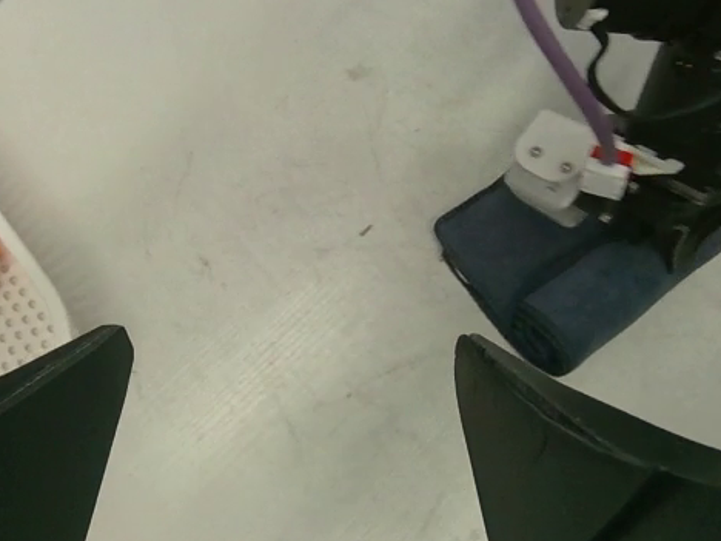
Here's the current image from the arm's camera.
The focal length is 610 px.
Question: Camera distance of pixel (415, 20)? Use cm.
Answer: about 49.7 centimeters

Question: How far do you reckon the white basket at (13, 302) is from pixel (449, 450)? Use cm.
Answer: about 33.8 centimeters

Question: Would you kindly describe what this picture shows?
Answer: A robot's dark gripper fingers are above a scuffed, pale surface, with another robotic device touching a folded and rolled dark blue cloth on the right and part of a white perforated container on the left.

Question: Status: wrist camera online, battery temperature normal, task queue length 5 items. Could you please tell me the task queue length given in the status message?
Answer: 5 items

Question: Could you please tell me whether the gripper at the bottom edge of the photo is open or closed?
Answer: The gripper is open.

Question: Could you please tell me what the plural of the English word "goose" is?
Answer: Geese

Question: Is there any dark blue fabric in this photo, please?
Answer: Yes, there is.

